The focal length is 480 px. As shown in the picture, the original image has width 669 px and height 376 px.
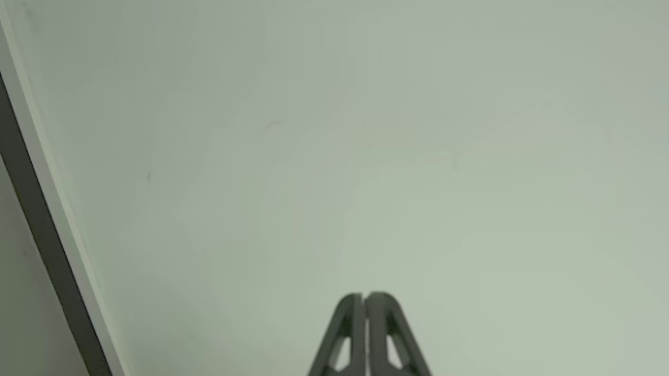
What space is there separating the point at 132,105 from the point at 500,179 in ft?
1.611

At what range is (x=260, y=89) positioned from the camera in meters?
0.615

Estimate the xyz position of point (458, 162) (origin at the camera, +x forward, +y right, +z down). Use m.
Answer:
(0.636, 0.165, -0.033)

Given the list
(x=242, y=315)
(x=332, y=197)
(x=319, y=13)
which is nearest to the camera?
(x=319, y=13)

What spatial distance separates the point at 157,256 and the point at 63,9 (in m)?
0.340

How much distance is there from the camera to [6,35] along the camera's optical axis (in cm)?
60.4

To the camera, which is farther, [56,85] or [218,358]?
[218,358]

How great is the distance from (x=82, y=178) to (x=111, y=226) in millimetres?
77

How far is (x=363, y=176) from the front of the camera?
650 mm

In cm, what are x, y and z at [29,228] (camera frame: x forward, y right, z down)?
(71.5, -45.7, 6.0)

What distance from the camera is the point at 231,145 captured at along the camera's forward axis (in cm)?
64.5

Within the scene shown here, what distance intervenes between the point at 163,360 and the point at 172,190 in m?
0.335

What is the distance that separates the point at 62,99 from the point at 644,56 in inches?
28.53

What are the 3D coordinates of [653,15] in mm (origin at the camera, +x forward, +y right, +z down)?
(559, 369, -200)

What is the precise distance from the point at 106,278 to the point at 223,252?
0.669 feet

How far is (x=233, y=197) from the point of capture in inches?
26.53

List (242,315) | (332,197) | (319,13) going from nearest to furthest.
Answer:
(319,13), (332,197), (242,315)

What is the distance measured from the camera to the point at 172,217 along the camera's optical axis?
2.273 ft

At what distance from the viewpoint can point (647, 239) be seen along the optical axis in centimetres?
66.0

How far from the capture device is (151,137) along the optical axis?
649 millimetres

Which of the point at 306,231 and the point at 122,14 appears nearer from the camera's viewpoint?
the point at 122,14

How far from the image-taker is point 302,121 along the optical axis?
2.056ft
